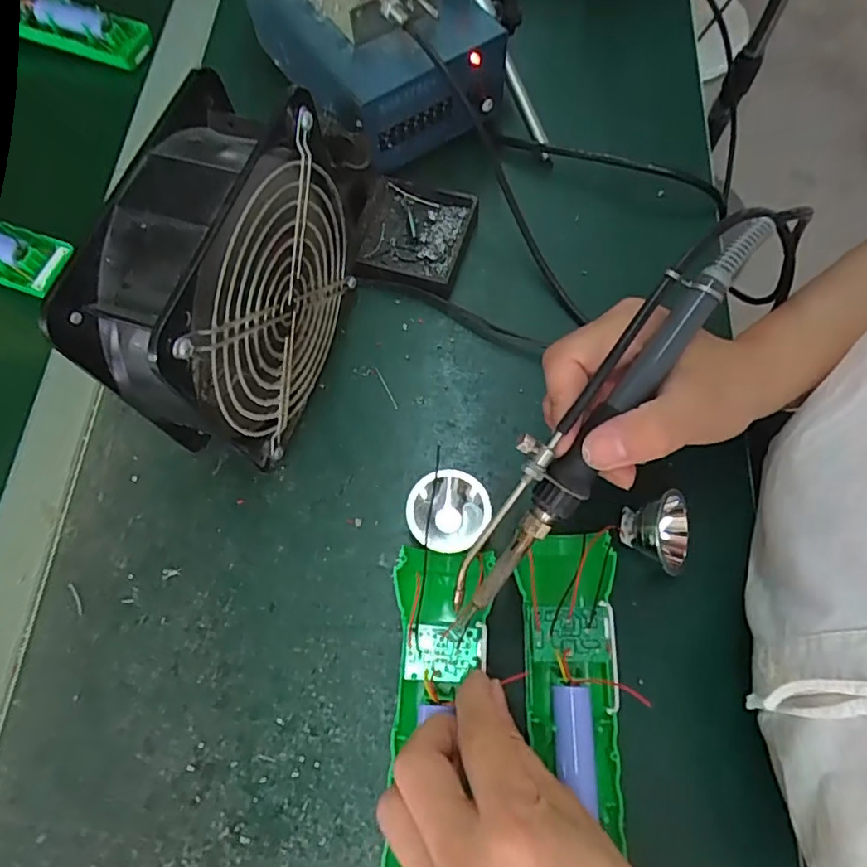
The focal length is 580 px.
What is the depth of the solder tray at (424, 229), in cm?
40.1
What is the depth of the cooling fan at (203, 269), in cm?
29.2
